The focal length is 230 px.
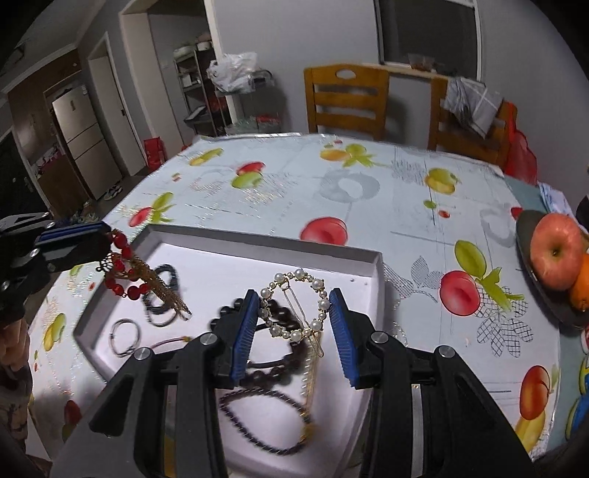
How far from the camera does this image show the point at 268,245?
222 millimetres

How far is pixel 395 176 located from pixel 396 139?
2.999ft

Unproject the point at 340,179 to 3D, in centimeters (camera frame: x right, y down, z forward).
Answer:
(7.6, -9.6, 33.7)

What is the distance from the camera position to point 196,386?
5.4 cm

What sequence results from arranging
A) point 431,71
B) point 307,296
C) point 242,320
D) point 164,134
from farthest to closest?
point 164,134, point 431,71, point 307,296, point 242,320

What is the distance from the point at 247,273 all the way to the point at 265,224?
0.260ft

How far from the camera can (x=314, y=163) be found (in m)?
0.381

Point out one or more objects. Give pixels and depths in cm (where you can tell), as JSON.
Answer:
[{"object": "dark hair ties", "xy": [148, 302]}, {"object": "tabletop", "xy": [367, 191], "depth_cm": 31.0}, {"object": "black bead bracelet", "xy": [283, 311]}, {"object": "white tray", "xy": [371, 257], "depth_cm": 18.8}]

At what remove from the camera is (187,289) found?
0.226 m

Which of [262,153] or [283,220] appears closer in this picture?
[283,220]

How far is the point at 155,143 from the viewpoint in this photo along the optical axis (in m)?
1.777

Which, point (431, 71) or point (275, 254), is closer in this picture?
point (275, 254)

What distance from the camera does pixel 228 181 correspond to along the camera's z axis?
0.379m

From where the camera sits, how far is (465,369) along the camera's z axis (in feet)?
0.169

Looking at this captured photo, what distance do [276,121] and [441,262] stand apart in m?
1.168

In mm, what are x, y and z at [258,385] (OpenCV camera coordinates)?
(-25, 112, 149)

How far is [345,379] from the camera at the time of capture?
14.7 cm

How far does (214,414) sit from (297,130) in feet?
4.641
